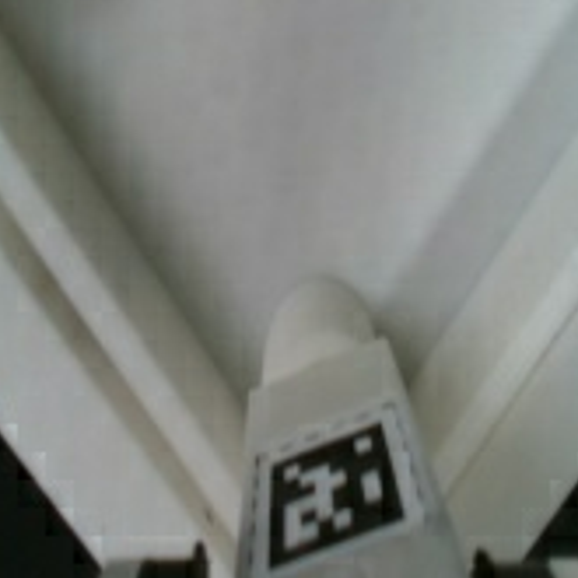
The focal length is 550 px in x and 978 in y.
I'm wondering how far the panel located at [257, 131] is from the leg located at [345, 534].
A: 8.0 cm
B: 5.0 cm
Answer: A
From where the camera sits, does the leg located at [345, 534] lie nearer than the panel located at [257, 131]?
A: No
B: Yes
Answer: B
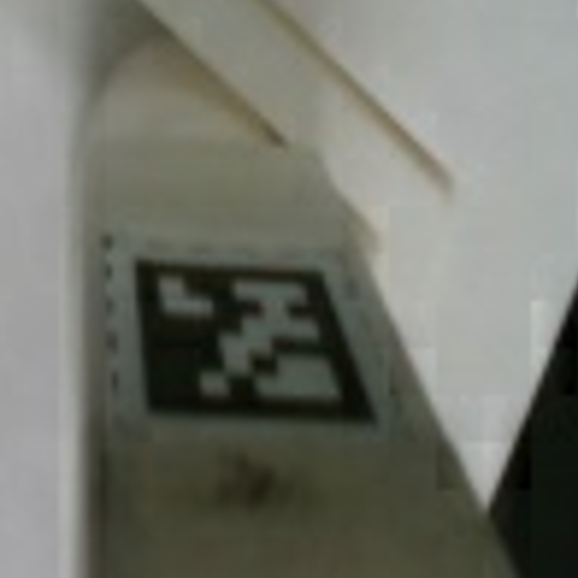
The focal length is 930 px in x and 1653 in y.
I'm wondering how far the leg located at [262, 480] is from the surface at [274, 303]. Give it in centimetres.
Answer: 2.1 cm
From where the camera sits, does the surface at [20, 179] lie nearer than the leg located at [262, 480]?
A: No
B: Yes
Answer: A
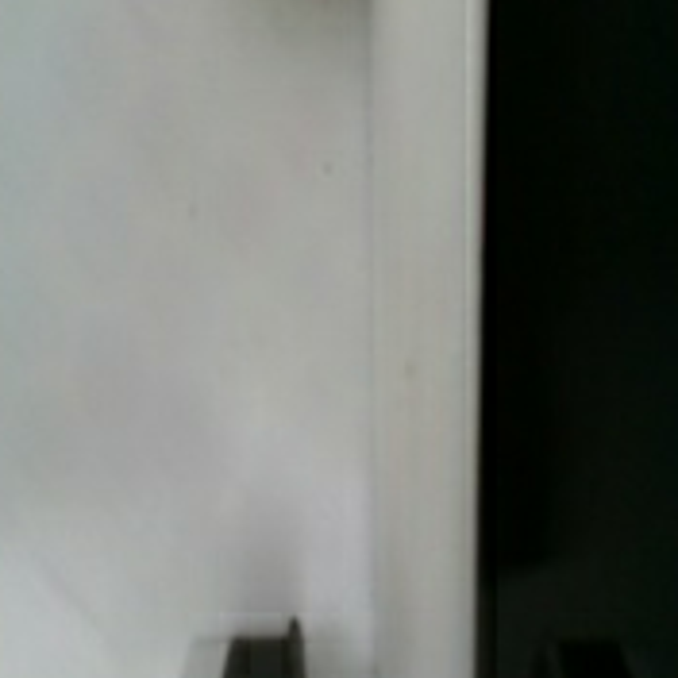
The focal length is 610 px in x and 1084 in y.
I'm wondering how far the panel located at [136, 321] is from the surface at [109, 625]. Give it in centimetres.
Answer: 2.3 cm
